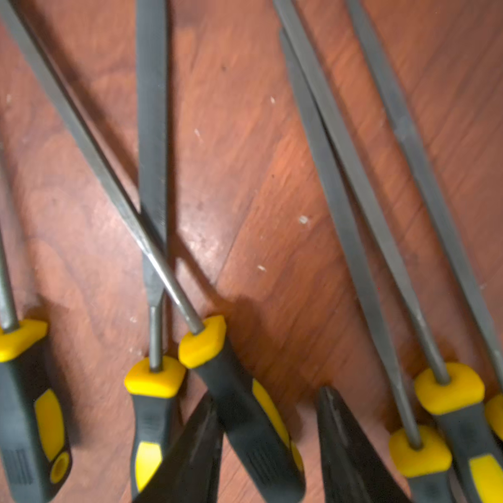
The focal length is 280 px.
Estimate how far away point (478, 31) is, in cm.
6.2
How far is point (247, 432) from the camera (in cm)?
8.4
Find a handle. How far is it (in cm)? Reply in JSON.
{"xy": [265, 447], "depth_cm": 8.4}
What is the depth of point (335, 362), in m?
0.090
